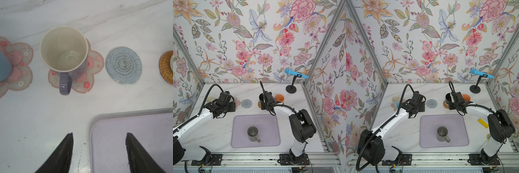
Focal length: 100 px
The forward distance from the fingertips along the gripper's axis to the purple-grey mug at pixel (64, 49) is one hundred ninety-six millimetres.
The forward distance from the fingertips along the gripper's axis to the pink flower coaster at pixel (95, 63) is two hundred seven millimetres.
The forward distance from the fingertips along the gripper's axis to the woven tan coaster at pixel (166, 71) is two hundred thirteen millimetres.
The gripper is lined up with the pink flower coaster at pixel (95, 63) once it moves fourteen millimetres to the left and fourteen millimetres up.
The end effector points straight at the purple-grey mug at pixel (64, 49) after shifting ninety-one millimetres to the left and fifty millimetres up.
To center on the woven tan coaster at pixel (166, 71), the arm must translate right.
